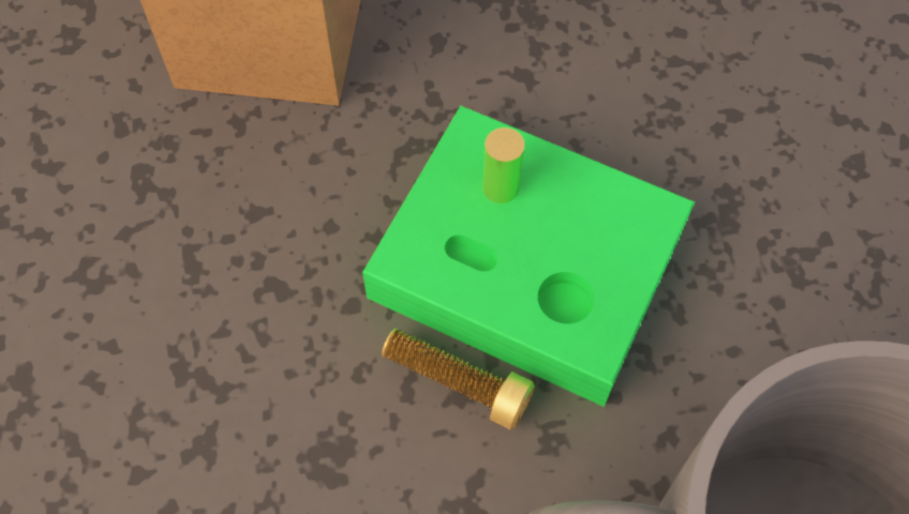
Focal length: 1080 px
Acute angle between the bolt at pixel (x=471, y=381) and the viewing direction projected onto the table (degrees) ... 64
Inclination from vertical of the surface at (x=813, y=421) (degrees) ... 1
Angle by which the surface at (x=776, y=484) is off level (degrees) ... 0
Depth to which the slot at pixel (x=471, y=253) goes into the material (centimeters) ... 0.4
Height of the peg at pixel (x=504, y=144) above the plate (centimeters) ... 2.0
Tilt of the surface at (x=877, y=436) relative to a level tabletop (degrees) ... 89
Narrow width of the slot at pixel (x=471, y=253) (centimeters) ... 0.7
